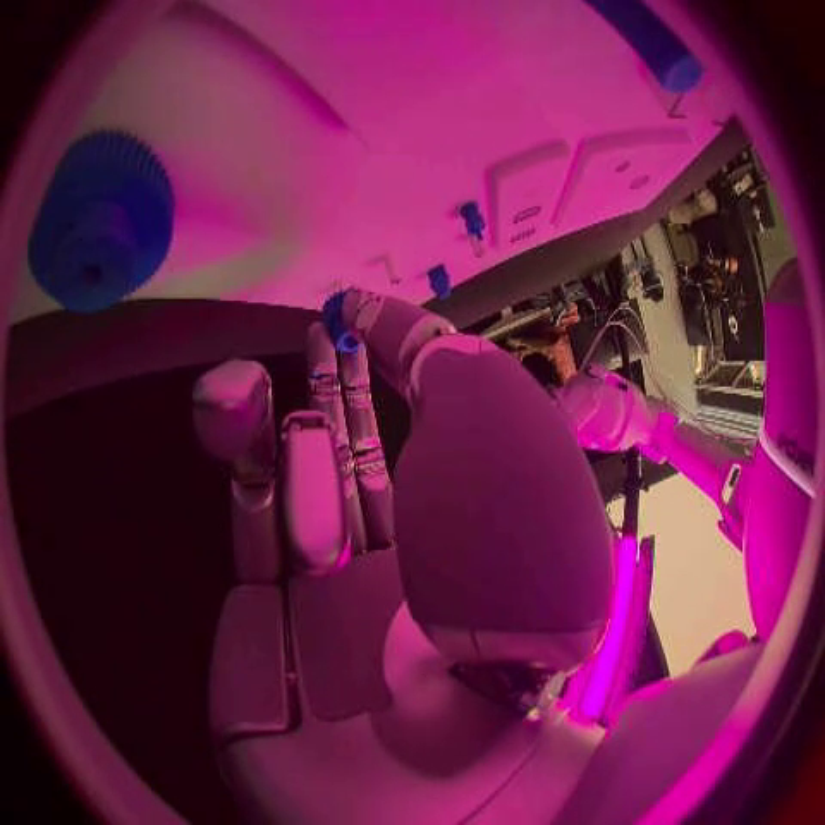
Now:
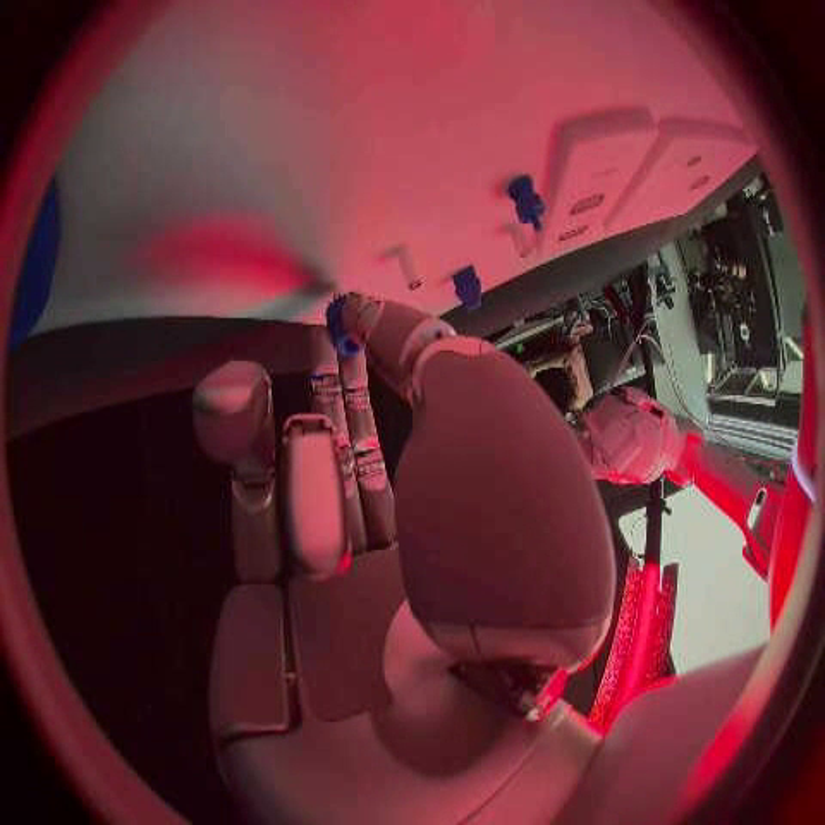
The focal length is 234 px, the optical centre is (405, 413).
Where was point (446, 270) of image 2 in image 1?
[421, 269]
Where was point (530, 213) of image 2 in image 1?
[475, 228]
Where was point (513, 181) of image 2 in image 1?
[463, 205]
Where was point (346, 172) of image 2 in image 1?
[347, 214]
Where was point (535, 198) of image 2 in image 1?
[478, 217]
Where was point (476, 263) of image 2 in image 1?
[446, 263]
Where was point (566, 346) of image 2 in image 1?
[553, 335]
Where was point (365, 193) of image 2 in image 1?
[359, 224]
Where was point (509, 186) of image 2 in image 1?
[461, 209]
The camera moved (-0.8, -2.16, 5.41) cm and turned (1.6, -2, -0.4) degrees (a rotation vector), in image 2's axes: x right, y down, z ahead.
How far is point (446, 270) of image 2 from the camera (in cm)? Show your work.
Match in image 1: (421, 269)
Lens distortion: too large to triangulate
Estimated depth ~ 16.8 cm
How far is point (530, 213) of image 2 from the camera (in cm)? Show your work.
Match in image 1: (475, 228)
Lens distortion: too large to triangulate
Estimated depth ~ 8.9 cm
